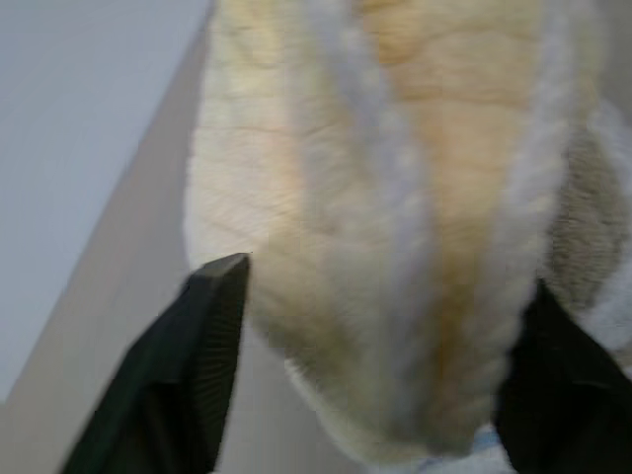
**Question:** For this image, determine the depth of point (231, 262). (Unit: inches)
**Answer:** Roughly 3.4 in from the viewpoint.

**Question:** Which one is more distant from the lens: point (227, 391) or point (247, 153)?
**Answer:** Point (247, 153) is farther.

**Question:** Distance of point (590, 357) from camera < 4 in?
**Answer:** Yes.

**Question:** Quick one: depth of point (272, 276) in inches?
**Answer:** I'd say 3.9 in.

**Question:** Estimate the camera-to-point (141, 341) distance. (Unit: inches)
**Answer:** Point (141, 341) sits about 2.7 in away.

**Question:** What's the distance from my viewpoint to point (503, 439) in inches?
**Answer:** Approximately 2.6 in.

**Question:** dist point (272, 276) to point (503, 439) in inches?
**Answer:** It's about 2.3 in.

